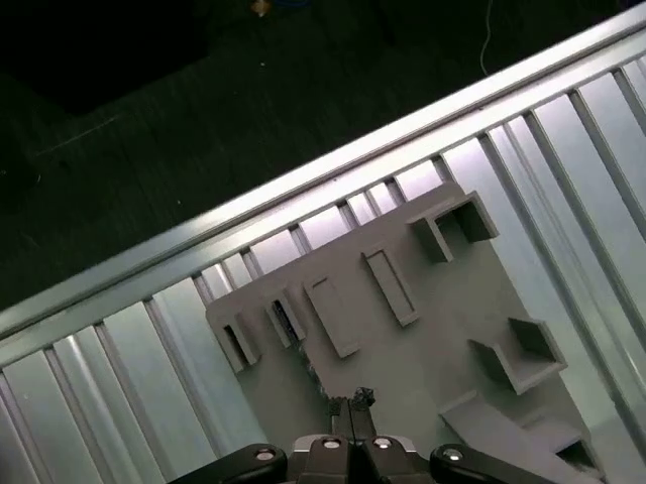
**i need the depth for the spot at pixel [440, 33]**
1.146 meters.

**How far back from the lens is the spot at pixel [332, 303]?**
0.277 meters.

**I want to know how far the spot at pixel [516, 380] is from the camera.**
0.249 meters.

**What is the distance between the camera and the spot at pixel [199, 437]?**
0.286 meters.

**the depth at the spot at pixel [455, 281]?**
0.289 meters.

